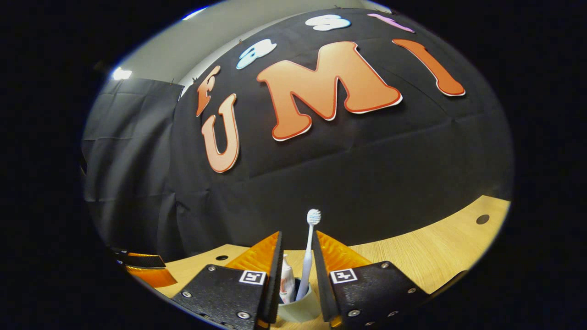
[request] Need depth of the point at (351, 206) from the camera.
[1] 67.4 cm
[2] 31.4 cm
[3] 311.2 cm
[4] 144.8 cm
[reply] 2
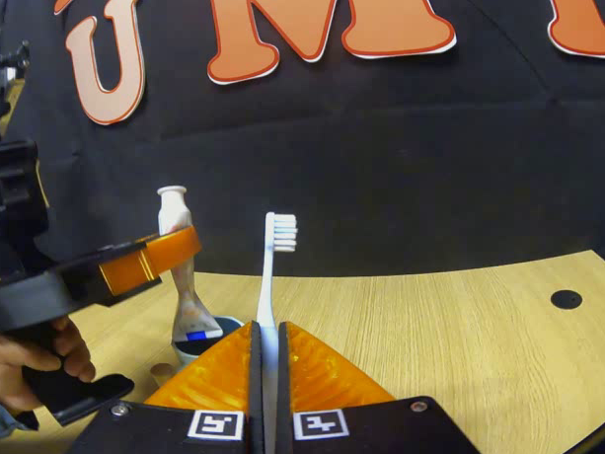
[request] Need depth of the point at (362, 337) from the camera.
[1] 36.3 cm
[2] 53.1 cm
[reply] 1
